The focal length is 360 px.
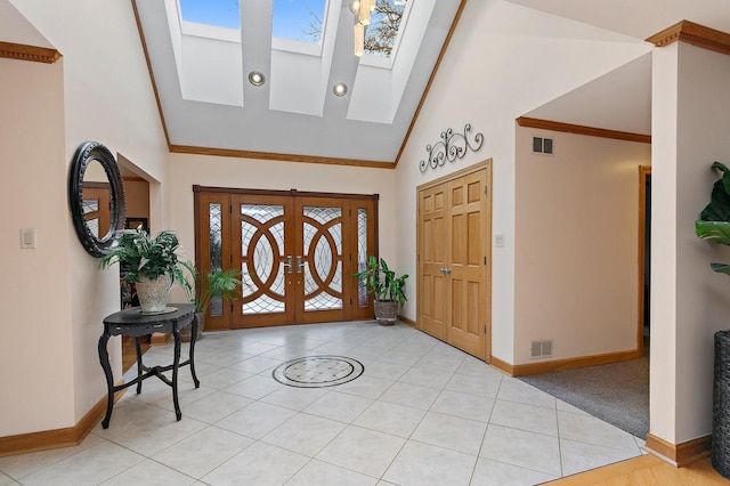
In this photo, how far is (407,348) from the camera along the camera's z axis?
4.26 m

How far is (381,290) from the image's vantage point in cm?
554

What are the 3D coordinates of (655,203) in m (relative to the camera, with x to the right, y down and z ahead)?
(1.74, -0.24, 2.15)

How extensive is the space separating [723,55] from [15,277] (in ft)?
14.6

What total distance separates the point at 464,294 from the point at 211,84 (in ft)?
13.1

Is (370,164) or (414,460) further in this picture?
(370,164)

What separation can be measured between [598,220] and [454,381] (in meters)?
2.14

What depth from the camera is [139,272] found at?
266 centimetres

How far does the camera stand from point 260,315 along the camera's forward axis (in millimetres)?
5297

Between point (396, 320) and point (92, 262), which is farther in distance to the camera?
point (396, 320)

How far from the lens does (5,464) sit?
6.75 ft

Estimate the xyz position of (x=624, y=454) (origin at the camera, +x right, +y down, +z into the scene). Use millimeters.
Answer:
(1535, 1252, 2121)

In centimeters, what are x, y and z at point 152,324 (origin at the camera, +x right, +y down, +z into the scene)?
(-151, 58, 254)

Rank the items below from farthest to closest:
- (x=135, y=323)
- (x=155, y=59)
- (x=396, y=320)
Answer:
(x=396, y=320) → (x=155, y=59) → (x=135, y=323)

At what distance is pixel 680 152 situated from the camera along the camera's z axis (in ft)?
6.71

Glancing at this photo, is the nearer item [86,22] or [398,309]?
[86,22]

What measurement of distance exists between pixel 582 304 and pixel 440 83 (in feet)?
9.87

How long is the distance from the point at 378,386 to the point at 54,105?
307 cm

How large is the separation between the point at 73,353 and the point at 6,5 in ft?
6.35

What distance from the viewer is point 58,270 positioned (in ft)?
7.34

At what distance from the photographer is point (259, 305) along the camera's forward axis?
5305mm

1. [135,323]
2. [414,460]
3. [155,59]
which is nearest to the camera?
[414,460]

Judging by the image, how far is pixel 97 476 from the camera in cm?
195
